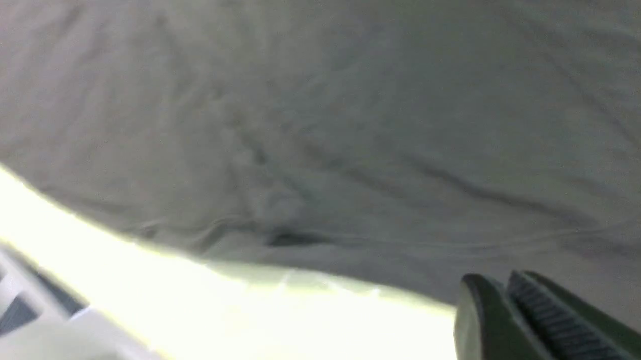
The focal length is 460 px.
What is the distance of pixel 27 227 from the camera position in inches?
12.60

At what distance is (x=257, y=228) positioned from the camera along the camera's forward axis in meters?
0.282

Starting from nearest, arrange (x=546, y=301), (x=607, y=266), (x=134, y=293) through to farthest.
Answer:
(x=546, y=301), (x=607, y=266), (x=134, y=293)

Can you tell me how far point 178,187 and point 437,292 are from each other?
17.3 cm

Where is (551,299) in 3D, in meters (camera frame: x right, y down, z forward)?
(0.047, 0.024, 0.092)

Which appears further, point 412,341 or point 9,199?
point 9,199

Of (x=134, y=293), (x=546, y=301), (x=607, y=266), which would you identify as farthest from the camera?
(x=134, y=293)

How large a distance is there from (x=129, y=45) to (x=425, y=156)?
0.217 metres

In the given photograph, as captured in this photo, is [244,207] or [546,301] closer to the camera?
[546,301]

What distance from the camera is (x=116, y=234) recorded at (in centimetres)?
30.4

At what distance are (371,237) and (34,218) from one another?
232mm

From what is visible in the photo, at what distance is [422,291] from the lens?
0.836 feet

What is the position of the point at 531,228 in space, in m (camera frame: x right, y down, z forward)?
(0.116, 0.026, 0.249)

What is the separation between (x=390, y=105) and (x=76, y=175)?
0.708ft

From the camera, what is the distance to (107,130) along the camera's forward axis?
0.317m

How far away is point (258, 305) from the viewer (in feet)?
0.904

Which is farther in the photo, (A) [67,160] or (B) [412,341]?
(A) [67,160]

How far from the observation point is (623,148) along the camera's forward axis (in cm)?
24.6

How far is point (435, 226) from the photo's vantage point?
26.0cm

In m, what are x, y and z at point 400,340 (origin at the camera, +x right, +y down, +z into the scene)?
(0.045, 0.090, 0.255)

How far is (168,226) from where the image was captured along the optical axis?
29.6cm

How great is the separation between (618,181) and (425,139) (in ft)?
0.343

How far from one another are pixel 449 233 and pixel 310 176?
0.089 m
